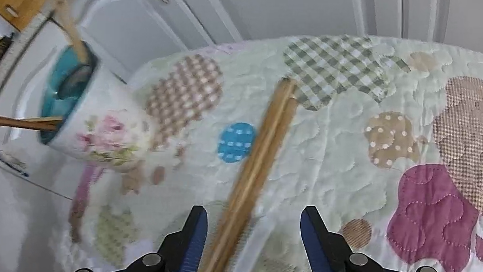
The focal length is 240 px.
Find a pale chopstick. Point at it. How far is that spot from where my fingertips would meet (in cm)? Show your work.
Where the fingertips would meet: pixel (252, 218), depth ≈ 12.9 cm
Pale chopstick: pixel (281, 110), depth ≈ 21.9 cm
Ahead = object depth − fingertip depth = 21.9 − 12.9 = 9.0 cm
Right of the fingertips ≈ 2.8 cm
Down from the fingertips ≈ -7.3 cm
Distance = √(ahead² + right² + down²) = √(9.0² + 2.8² + (-7.3)²) = 11.9 cm
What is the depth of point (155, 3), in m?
0.457
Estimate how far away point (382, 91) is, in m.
0.187
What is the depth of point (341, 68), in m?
0.214
